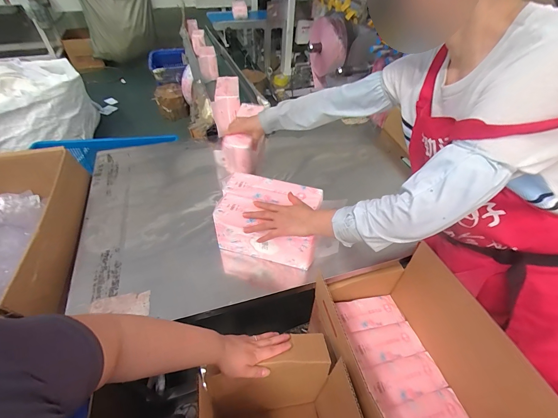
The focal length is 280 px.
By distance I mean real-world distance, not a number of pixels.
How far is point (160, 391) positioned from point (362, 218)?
3.857 feet

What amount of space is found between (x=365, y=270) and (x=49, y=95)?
2483 mm

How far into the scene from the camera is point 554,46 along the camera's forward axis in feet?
1.118

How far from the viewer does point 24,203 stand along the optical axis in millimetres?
969

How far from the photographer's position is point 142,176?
97.7 cm

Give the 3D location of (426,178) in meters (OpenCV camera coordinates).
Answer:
(0.226, -0.046, 0.434)

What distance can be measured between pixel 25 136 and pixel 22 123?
102 millimetres

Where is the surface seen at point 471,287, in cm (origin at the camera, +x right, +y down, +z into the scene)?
(40.5, 16.5, 59.7)

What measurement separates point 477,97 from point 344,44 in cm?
234.4

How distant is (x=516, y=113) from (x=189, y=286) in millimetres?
845

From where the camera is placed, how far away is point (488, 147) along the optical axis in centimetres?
38.3

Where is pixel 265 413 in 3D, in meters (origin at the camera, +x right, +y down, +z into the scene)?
(-0.038, 0.566, 0.776)

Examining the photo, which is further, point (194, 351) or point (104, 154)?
point (104, 154)

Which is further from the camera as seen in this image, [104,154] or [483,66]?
[104,154]

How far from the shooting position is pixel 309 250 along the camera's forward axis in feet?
2.222

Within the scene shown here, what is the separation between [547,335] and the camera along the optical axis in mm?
516

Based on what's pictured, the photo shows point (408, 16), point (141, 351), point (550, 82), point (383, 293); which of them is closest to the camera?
point (550, 82)

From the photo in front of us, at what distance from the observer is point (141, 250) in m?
0.843

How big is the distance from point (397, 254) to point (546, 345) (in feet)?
1.060

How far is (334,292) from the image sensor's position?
2.546 ft

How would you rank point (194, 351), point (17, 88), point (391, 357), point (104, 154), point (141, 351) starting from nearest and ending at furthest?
1. point (141, 351)
2. point (194, 351)
3. point (391, 357)
4. point (104, 154)
5. point (17, 88)

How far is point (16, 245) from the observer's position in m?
0.815

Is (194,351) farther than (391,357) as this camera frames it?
No
